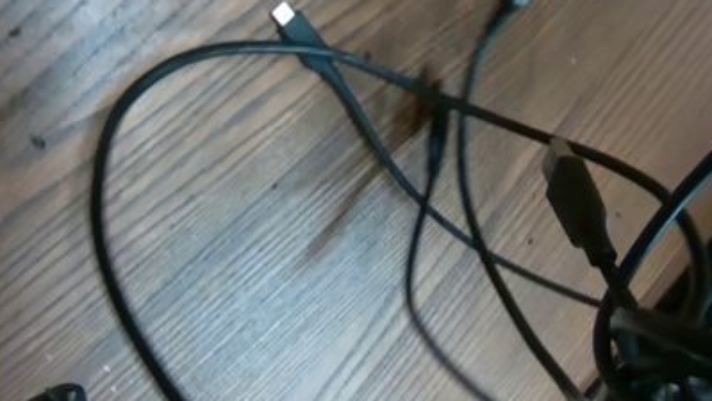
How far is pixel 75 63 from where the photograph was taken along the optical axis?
213mm

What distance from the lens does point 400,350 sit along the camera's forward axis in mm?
322

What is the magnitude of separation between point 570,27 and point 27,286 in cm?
29.5

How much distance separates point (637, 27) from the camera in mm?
351

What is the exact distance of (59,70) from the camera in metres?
0.21

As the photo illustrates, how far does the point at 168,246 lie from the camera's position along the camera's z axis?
24.5cm

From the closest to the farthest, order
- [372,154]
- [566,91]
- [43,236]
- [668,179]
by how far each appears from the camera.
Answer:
1. [43,236]
2. [372,154]
3. [566,91]
4. [668,179]

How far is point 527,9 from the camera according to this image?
1.004 feet

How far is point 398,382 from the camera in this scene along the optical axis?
32.7 cm

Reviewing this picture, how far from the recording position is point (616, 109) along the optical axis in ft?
1.18

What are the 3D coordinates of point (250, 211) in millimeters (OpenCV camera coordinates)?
(-46, 5, 259)

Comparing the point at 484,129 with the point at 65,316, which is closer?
the point at 65,316

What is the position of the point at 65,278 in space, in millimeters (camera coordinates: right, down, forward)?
(-112, 31, 229)

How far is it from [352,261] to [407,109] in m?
0.08

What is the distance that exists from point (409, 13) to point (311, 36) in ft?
0.17

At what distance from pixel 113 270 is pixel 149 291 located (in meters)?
0.02

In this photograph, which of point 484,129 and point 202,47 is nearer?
point 202,47

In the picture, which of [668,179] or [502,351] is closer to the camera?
[502,351]

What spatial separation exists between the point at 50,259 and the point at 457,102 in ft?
0.65

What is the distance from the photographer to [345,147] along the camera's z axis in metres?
0.27

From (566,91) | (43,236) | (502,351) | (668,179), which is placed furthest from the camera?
(668,179)

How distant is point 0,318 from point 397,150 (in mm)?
181

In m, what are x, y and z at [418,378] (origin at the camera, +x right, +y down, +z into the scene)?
(0.037, 0.104, 0.334)
